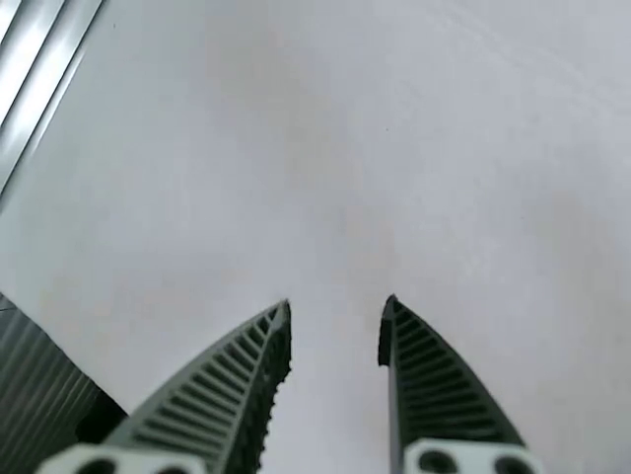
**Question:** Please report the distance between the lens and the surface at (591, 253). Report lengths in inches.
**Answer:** 8.2 inches

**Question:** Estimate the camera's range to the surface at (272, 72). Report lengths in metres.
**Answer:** 0.234 metres

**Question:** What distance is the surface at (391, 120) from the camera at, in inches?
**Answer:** 8.8 inches

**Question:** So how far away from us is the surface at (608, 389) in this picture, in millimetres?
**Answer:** 212 millimetres

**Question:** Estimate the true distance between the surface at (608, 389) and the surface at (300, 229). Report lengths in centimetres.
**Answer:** 16.9 centimetres

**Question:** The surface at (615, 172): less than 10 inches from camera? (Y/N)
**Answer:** Y

